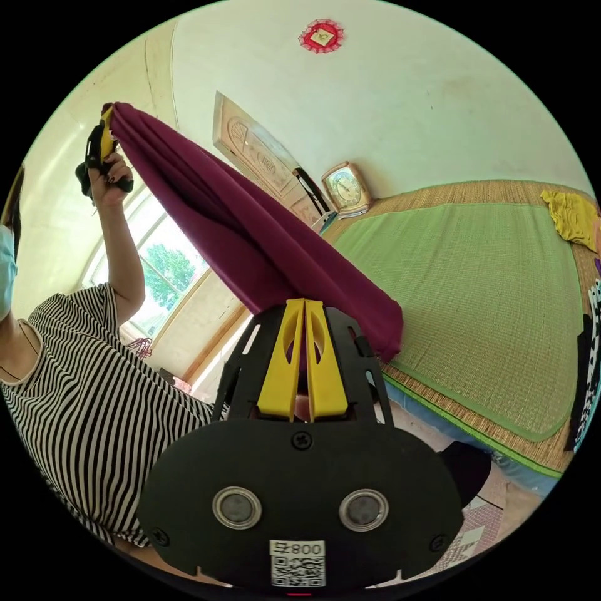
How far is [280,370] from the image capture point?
0.237 feet

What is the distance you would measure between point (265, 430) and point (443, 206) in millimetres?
876

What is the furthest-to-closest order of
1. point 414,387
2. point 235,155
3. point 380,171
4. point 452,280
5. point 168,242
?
point 168,242 > point 235,155 > point 380,171 > point 452,280 > point 414,387

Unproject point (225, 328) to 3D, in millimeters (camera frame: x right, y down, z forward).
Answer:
(-1468, 435, 3145)

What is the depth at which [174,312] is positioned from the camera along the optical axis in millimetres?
2744

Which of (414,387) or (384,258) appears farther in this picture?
(384,258)

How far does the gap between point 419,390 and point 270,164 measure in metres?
2.08

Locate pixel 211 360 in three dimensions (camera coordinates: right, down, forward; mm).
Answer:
(-1627, 980, 2818)

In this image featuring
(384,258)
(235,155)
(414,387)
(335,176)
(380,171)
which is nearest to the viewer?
(414,387)

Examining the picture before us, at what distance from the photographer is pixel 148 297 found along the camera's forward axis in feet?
8.54

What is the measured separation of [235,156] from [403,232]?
228.8cm

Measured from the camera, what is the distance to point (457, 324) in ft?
0.93

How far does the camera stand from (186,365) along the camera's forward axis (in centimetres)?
295.6

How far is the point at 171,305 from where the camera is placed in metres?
2.81

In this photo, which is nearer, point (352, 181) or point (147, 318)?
point (352, 181)

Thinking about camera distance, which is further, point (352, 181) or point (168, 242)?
point (168, 242)

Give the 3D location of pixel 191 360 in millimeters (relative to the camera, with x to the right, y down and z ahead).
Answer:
(-2201, 1098, 2986)

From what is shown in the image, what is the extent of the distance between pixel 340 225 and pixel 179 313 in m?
3.07

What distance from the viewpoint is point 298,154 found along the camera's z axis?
3.516 feet

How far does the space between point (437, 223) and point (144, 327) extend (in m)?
4.32

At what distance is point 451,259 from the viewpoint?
38.3 cm

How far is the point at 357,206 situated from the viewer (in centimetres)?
107.2

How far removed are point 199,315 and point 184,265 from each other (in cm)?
97.0
